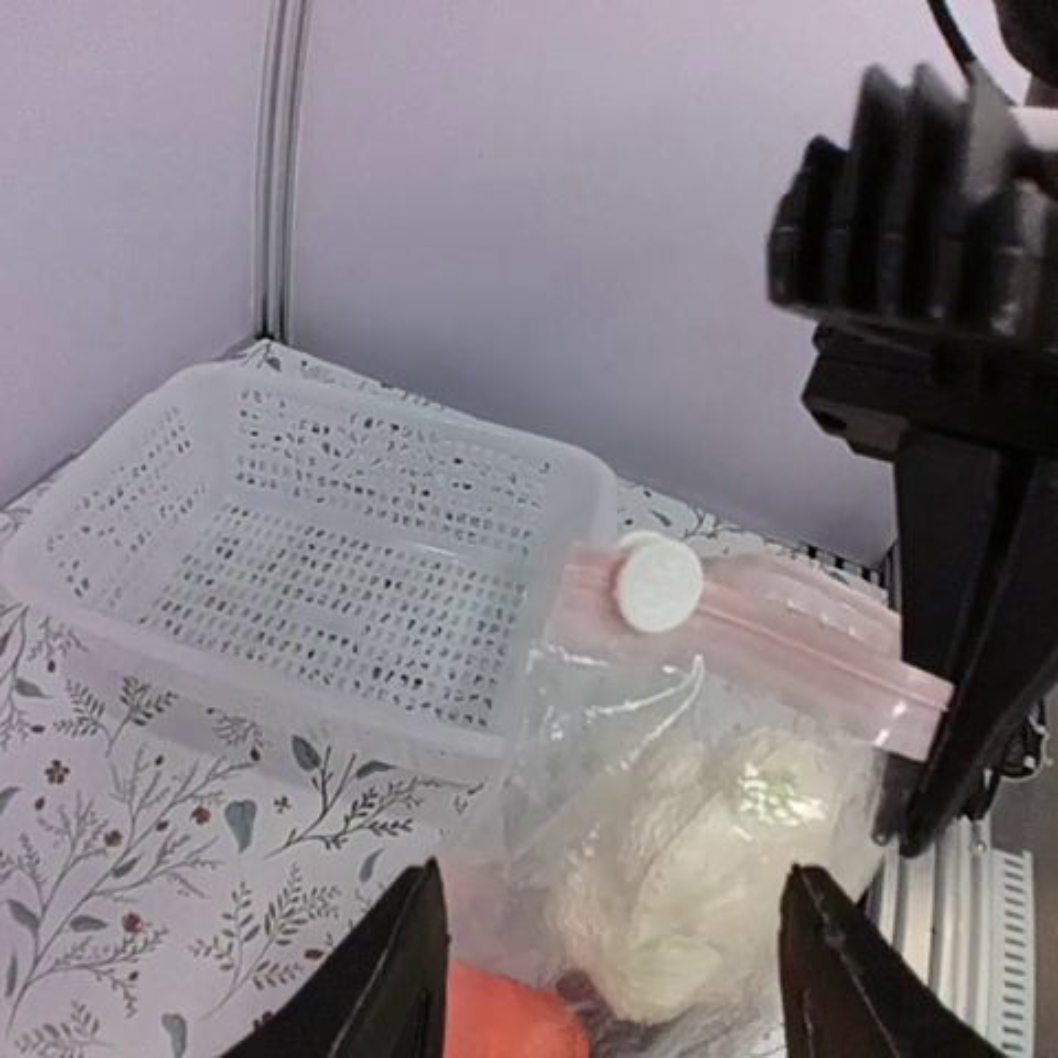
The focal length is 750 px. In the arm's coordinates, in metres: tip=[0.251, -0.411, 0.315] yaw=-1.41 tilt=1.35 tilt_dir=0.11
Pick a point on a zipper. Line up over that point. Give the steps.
Zipper: at (794, 642)
Spot straight below the gripper: below the picture
Offset right in the picture ~ 0.030 m
Offset up in the picture ~ 0.045 m
Picture right, in the arm's axes = (cos(yaw), sin(yaw)) = (cos(-1.41), sin(-1.41)) = (0.160, -0.987)
Picture up, in the arm's axes = (-sin(yaw), cos(yaw)) = (0.987, 0.160)
Move = offset right * picture right + offset up * picture up = 0.030 * (0.160, -0.987) + 0.045 * (0.987, 0.160) = (0.049, -0.022) m
Target = tip + move = (0.251, -0.411) + (0.049, -0.022) = (0.300, -0.433) m
Length of the move = sqrt(0.049**2 + (-0.022)**2) = 0.054 m
Already lined up (within 0.02 m)? 0.054 >= 0.02, so no
